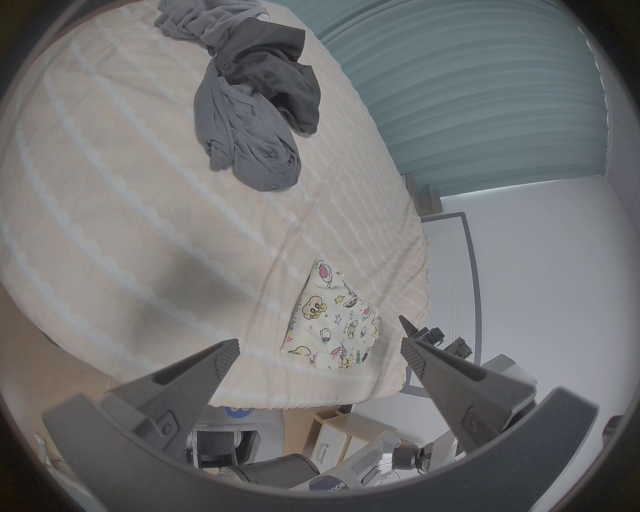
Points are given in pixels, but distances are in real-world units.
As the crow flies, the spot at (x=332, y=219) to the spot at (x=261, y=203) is 201 mm.
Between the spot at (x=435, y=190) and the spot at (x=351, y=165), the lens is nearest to the spot at (x=351, y=165).
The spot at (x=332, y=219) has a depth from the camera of 435 mm.
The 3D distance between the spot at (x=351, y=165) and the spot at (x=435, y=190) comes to 1545 mm.
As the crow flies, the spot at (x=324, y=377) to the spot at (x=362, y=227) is 452 mm.
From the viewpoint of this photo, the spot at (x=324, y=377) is 354 mm away.
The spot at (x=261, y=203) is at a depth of 283 mm.
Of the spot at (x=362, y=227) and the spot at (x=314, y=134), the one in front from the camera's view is the spot at (x=314, y=134).
